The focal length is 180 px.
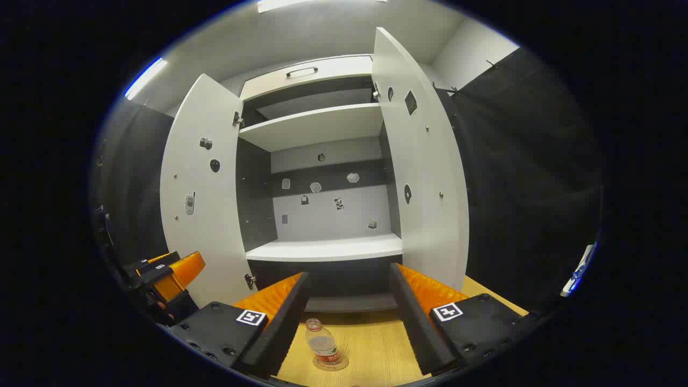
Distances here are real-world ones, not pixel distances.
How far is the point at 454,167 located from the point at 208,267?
0.53 metres

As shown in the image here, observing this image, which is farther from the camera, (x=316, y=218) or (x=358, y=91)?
(x=316, y=218)

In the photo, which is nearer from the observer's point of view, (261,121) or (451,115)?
(261,121)

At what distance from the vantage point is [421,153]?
0.25m

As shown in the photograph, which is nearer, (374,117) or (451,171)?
(451,171)

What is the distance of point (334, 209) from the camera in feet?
2.50

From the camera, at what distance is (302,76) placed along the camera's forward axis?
438 millimetres

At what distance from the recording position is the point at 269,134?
1.712 feet

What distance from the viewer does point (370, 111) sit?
0.45m

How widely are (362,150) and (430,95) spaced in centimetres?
58.6

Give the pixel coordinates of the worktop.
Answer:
(371,344)

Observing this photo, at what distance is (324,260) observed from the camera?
448 mm

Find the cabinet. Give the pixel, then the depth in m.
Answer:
(322,250), 0.523 m

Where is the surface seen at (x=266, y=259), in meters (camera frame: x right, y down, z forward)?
(-0.240, 0.214, 0.457)

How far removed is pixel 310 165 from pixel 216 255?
576mm

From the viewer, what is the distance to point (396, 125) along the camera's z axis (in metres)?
0.34

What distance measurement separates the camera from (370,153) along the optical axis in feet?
2.45

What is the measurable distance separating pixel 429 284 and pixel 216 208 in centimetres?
48.2

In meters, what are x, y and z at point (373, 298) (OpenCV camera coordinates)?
(0.107, 0.417, 0.526)
